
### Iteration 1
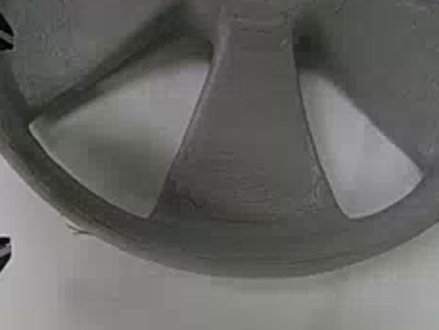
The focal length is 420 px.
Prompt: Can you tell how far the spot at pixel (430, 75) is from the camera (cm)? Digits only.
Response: 21.7


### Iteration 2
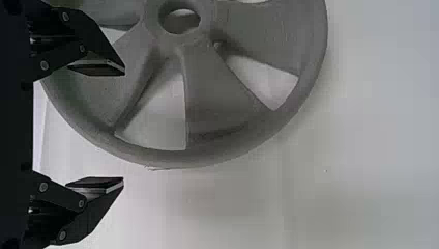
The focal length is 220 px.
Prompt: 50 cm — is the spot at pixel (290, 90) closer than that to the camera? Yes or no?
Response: Yes

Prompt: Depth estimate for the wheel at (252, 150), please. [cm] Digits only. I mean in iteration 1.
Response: 20.3


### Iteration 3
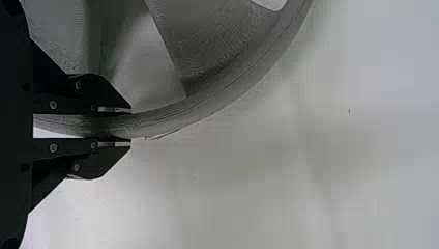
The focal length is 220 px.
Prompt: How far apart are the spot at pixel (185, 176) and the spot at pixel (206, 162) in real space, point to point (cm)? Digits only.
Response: 2.1

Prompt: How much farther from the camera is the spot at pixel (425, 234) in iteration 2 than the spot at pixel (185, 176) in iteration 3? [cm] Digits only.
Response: 3.2

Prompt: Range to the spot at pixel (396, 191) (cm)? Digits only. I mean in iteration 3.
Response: 19.2

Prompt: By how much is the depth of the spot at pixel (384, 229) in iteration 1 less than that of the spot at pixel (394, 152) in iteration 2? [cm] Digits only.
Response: 4.6

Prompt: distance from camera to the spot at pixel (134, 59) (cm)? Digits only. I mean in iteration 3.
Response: 18.2

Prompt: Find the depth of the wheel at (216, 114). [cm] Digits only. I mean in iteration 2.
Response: 22.3

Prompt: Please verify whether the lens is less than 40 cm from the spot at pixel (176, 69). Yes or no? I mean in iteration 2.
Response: Yes

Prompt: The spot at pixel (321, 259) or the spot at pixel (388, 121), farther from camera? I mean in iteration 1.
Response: spot at pixel (388, 121)

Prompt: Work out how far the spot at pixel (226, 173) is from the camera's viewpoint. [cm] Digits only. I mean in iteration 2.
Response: 23.5

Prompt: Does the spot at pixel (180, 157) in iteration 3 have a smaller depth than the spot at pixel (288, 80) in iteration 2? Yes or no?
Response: Yes

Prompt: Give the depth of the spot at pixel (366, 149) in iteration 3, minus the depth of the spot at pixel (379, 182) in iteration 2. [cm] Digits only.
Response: -3.7

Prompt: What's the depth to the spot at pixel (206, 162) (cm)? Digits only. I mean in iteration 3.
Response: 18.9

